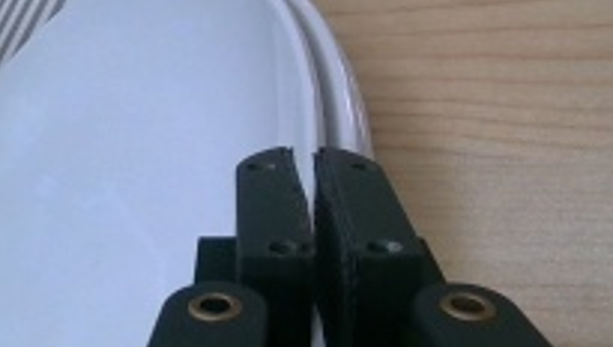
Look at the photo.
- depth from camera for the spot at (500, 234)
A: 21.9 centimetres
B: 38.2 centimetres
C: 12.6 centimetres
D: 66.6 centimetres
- C
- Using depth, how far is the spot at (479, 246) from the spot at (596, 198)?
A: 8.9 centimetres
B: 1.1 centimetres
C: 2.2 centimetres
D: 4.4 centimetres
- C
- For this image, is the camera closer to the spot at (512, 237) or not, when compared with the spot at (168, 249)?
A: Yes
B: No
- A
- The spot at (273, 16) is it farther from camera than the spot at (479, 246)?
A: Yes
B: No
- A
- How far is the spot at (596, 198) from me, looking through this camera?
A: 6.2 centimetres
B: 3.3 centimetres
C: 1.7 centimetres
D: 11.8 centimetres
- D
